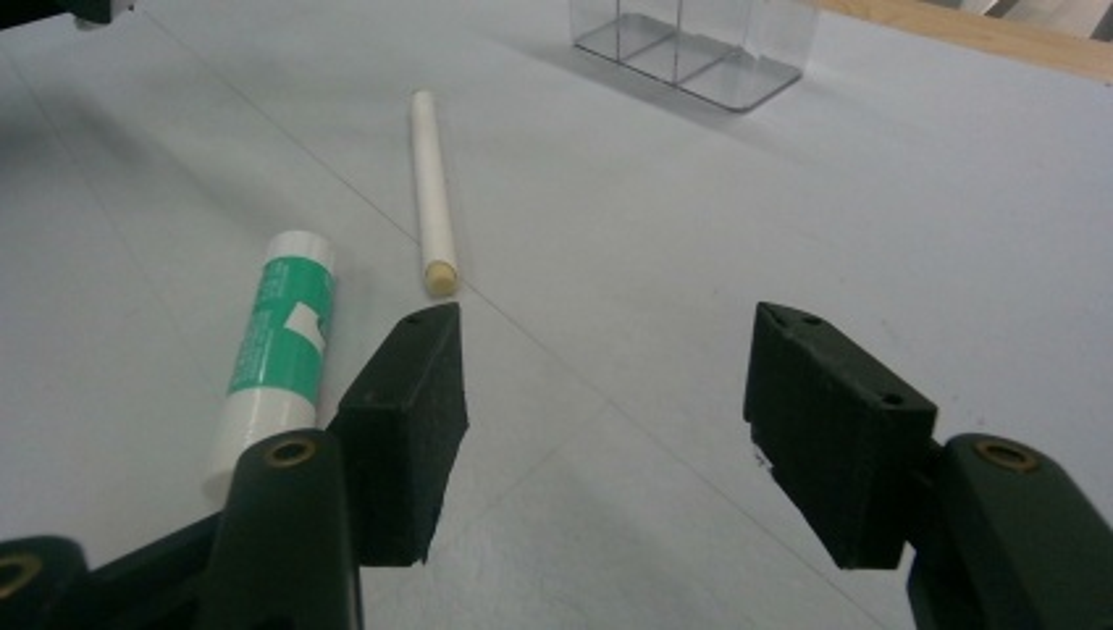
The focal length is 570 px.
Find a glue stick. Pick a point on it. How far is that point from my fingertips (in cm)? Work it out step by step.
Where the fingertips would meet: pixel (600, 347), depth ≈ 11.2 cm
Glue stick: pixel (269, 410), depth ≈ 15.9 cm
Ahead = object depth - fingertip depth = 15.9 - 11.2 = 4.7 cm
Right of the fingertips ≈ -8.9 cm
Down from the fingertips ≈ 2.1 cm
Total distance = √(ahead² + right² + down²) = √(4.7² + (-8.9)² + 2.1²) = 10.3 cm
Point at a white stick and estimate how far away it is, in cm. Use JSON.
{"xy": [439, 253], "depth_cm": 21.4}
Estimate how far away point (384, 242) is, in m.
0.238
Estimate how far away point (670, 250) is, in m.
0.222
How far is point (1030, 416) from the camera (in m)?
0.166
